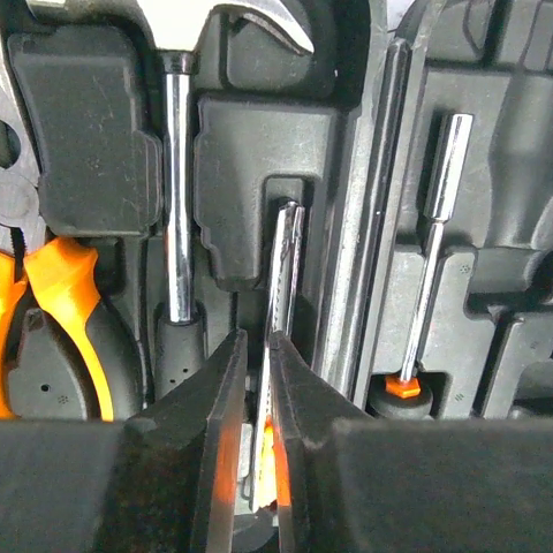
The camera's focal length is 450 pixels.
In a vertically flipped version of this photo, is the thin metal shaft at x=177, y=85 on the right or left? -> left
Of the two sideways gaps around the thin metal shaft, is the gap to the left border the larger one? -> no
